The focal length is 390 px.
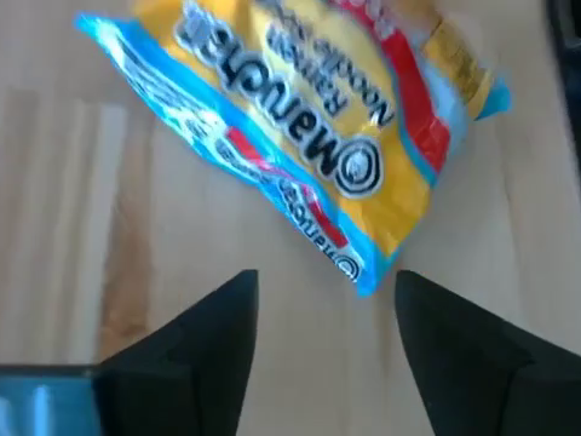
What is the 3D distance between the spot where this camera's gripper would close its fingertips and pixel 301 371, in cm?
5.0

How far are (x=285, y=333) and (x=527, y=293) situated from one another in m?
0.119

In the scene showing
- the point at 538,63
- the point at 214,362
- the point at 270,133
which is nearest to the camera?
the point at 214,362

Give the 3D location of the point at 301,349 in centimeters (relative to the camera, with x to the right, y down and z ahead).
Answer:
(0.4, 4.9, 14.5)

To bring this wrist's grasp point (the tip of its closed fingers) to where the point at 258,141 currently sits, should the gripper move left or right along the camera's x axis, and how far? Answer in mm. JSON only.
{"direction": "left", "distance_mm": 23}

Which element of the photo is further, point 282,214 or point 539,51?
point 539,51

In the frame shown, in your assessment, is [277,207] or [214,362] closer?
[214,362]

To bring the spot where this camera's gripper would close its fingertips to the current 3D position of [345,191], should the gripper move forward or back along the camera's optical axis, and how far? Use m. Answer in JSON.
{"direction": "forward", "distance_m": 0.026}

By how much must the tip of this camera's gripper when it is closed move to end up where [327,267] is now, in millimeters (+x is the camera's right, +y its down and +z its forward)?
(3, 0, 47)

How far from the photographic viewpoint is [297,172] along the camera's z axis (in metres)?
0.133

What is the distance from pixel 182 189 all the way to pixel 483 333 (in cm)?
11.4

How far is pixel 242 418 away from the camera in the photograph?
0.437 ft

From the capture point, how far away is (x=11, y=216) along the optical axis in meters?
0.131

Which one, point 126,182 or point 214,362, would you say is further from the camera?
point 126,182

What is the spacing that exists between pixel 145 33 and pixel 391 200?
0.333ft

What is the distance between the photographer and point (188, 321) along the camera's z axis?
0.072 m

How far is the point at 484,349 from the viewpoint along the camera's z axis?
0.065 meters

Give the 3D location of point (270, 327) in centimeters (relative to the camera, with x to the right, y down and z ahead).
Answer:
(-0.7, 4.0, 14.4)

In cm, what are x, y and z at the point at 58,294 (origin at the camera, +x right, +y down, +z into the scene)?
(-7.6, 2.5, 12.8)

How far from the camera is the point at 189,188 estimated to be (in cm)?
15.0

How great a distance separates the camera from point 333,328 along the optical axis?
0.151 metres

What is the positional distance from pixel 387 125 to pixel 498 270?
0.093 m

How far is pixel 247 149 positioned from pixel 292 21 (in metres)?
0.047

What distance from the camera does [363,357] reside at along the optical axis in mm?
151

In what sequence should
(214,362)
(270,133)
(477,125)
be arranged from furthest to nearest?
(477,125) > (270,133) > (214,362)

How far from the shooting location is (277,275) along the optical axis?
0.493ft

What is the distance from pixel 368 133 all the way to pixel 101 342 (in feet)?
0.373
